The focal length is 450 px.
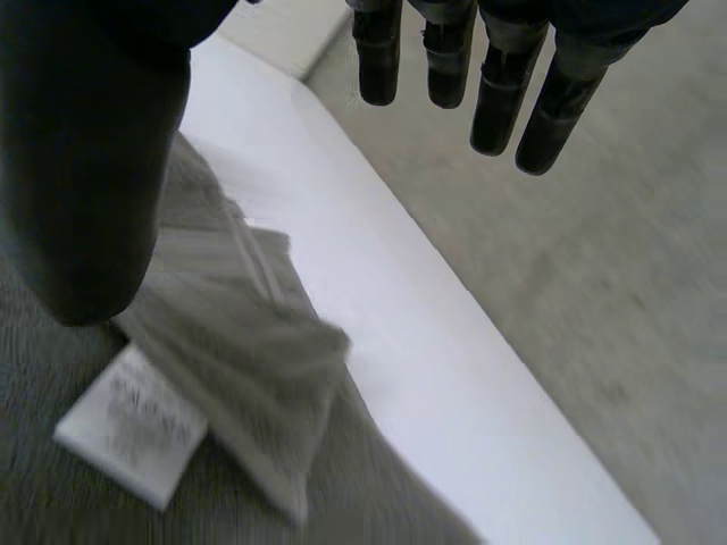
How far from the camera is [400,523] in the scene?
264 millimetres

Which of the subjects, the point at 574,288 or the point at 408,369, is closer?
the point at 408,369

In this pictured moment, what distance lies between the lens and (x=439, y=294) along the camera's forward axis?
0.595 m

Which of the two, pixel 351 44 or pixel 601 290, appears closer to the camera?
pixel 601 290

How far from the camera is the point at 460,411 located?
0.421 meters

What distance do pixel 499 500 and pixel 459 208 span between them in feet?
1.476

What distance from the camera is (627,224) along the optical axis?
22.53 inches

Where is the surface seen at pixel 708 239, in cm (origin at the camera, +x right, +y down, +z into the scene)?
(41.2, -3.5, 52.3)

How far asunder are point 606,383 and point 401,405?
362mm

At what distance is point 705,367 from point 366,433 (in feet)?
1.506

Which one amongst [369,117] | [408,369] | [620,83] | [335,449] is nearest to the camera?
[335,449]

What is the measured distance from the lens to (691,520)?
52.1 cm

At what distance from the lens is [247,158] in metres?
0.486

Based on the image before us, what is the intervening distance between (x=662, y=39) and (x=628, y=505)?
582 millimetres

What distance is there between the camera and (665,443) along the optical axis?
0.538 metres

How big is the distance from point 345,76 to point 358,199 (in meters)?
0.349

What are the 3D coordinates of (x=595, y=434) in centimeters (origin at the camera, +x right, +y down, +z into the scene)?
(31.0, 21.7, 58.2)

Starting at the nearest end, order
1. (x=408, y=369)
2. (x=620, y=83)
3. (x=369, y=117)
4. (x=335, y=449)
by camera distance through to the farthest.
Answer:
(x=335, y=449) → (x=408, y=369) → (x=620, y=83) → (x=369, y=117)

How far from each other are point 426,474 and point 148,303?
8.80 inches

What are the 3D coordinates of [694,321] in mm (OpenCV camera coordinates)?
(399, 63, 527)

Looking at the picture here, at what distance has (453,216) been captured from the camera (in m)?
0.715

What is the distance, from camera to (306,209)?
0.496 m
